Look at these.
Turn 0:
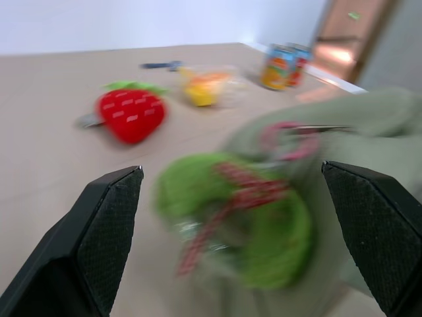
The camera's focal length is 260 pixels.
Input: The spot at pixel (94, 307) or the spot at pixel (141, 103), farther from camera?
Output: spot at pixel (141, 103)
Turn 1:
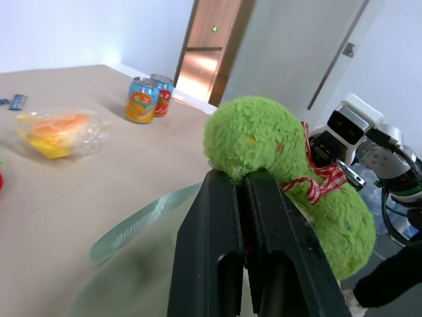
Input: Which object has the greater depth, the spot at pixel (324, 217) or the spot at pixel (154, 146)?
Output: spot at pixel (154, 146)
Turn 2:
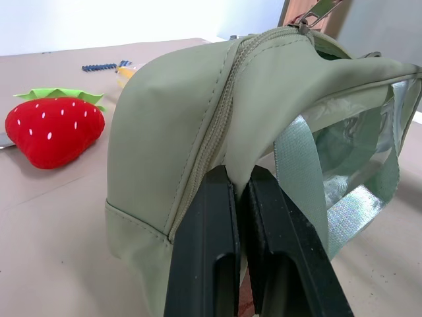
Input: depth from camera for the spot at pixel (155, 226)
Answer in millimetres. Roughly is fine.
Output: 127
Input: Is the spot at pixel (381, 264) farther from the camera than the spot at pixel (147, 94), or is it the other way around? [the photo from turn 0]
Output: spot at pixel (147, 94)
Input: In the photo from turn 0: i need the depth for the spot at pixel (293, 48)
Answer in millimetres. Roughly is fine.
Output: 559
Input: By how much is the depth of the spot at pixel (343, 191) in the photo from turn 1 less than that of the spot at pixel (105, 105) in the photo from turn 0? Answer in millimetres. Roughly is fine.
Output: 222
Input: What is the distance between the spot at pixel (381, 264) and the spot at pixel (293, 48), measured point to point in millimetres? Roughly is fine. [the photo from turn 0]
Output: 574
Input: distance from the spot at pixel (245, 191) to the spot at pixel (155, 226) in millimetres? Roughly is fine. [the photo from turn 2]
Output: 63
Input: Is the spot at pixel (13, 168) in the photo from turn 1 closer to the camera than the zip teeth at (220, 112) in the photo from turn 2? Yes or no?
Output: no
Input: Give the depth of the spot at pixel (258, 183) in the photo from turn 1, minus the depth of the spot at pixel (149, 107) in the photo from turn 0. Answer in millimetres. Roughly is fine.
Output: -264
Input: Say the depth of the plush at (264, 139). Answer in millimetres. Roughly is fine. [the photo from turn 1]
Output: 88
